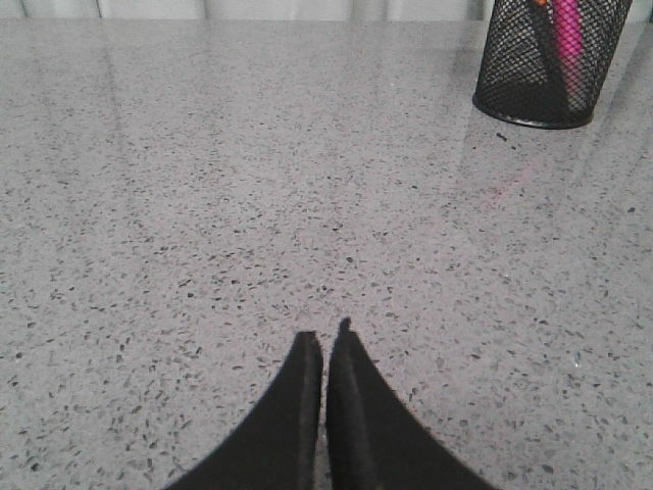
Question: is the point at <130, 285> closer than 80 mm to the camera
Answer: no

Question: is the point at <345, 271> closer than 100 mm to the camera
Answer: no

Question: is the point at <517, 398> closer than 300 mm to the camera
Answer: yes

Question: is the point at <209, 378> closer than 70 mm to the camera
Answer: no

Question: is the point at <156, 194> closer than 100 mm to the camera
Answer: no

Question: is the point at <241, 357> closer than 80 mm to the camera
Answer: no

